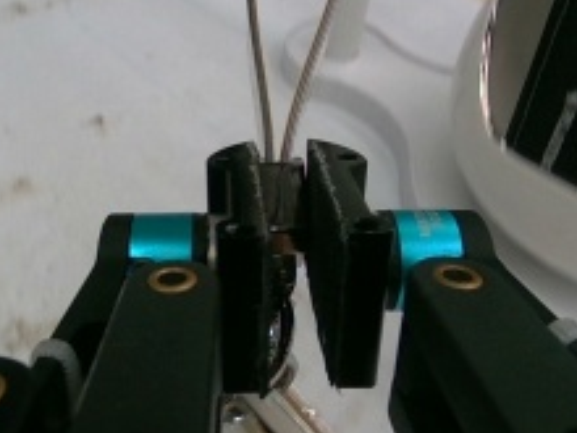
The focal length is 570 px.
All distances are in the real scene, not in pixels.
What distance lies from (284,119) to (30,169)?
122 mm

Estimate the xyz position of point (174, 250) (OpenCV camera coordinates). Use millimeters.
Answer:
(-19, 6, 93)

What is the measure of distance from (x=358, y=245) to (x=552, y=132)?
13.5 centimetres

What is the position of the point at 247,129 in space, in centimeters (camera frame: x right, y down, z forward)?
(-2.0, -4.2, 27.6)

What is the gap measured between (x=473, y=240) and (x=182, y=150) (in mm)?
190

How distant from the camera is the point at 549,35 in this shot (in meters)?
0.186

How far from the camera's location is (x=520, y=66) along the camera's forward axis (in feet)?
0.669

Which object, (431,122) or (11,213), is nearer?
(11,213)

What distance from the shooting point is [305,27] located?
0.323m

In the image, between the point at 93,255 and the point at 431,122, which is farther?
the point at 431,122

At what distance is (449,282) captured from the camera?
0.077 m

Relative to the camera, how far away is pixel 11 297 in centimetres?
20.6

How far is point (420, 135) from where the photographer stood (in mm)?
263

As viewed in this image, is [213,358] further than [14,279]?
No

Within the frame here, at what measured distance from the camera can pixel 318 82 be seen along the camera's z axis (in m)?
0.292

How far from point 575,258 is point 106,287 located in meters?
0.161

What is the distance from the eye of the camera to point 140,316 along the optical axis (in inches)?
2.67
